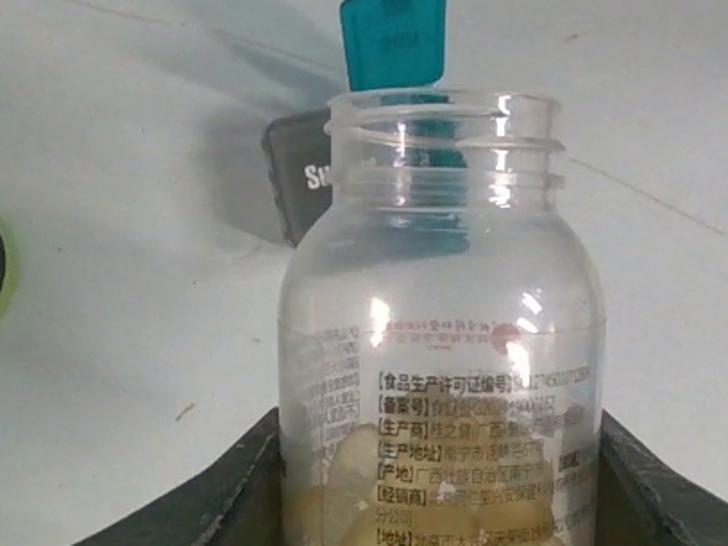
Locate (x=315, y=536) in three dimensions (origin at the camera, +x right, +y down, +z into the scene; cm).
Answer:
(-0.6, 3.6, 10.5)

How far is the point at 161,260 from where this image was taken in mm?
253

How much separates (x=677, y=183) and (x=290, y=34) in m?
0.139

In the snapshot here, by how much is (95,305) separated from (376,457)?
17.4 centimetres

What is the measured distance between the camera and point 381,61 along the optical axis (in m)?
0.223

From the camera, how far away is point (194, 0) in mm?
265

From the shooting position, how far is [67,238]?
0.833 feet

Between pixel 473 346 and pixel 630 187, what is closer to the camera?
pixel 473 346

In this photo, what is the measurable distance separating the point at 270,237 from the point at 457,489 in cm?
16.6

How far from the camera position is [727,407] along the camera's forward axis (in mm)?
244

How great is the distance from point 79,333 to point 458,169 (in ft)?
0.601

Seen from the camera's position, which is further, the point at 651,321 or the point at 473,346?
the point at 651,321

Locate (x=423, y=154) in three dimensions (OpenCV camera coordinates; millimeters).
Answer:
(8, -15, 100)

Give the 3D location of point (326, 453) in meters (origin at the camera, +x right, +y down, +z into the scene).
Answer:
(-0.005, 0.024, 0.104)

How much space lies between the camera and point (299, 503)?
0.355 feet

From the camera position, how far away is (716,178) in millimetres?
256

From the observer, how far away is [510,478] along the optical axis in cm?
9.8

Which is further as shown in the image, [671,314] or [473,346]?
[671,314]

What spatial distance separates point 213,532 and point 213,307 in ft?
0.541

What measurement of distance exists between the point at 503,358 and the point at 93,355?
0.598 feet

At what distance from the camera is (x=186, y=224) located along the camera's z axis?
254 mm
